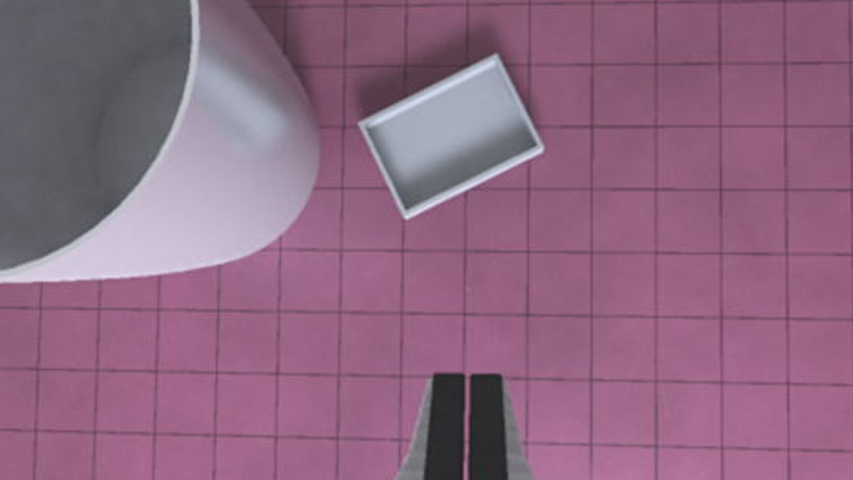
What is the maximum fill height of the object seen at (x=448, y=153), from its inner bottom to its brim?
0.8 cm
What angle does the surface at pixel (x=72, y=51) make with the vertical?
6 degrees
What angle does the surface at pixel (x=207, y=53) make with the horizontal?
90 degrees
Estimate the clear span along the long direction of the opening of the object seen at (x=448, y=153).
7.2 cm
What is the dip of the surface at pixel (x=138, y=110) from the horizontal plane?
0 degrees
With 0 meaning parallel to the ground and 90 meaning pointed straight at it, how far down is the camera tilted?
83 degrees
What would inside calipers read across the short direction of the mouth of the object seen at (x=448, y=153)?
4.7 cm
